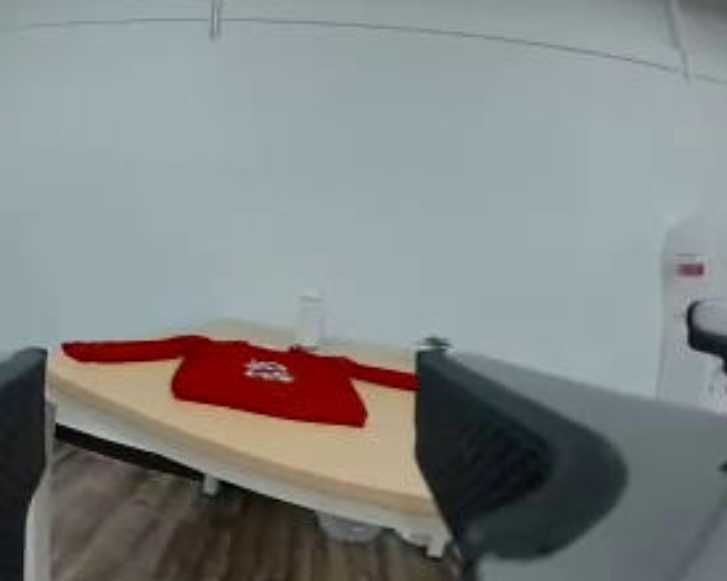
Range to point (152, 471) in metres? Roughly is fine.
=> 1.6 meters
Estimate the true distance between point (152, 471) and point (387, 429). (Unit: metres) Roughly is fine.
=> 1.4 meters
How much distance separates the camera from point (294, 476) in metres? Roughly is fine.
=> 0.6 meters
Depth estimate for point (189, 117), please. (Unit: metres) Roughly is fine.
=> 1.5 meters
